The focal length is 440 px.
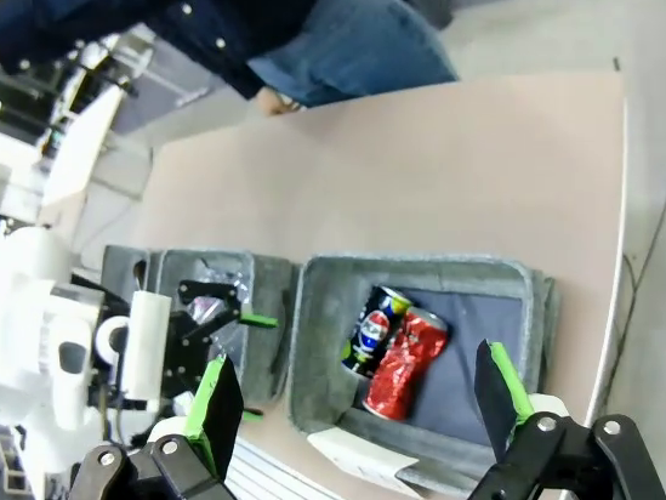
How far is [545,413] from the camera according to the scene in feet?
0.336

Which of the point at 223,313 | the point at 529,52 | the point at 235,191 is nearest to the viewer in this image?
the point at 223,313

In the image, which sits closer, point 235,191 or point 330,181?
point 330,181

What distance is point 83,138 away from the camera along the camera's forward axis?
7.410ft

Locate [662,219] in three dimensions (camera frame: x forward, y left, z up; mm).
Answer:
(977, -908, 90)

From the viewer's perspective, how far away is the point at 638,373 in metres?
0.931

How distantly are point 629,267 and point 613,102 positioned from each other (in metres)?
0.789

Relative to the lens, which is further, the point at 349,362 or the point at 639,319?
the point at 639,319

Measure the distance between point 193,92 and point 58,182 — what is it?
4.060ft

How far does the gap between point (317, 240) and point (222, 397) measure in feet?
1.839

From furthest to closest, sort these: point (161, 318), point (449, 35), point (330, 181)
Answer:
point (449, 35)
point (330, 181)
point (161, 318)

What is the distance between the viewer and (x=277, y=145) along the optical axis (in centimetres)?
83.5

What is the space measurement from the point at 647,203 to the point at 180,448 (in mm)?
1316

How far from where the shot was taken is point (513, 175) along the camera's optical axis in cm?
50.2

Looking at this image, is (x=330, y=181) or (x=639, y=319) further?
(x=639, y=319)

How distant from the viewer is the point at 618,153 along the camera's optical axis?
41.6 centimetres

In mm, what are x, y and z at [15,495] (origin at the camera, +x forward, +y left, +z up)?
(2811, 2919, -2215)

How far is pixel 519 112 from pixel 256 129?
0.563 m

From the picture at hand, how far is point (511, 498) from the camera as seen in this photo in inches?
3.03

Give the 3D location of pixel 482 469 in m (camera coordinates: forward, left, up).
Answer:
(0.407, -0.156, -0.230)

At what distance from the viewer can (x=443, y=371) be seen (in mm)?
489

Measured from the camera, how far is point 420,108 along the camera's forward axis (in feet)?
2.052

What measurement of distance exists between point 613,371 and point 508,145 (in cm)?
83.3
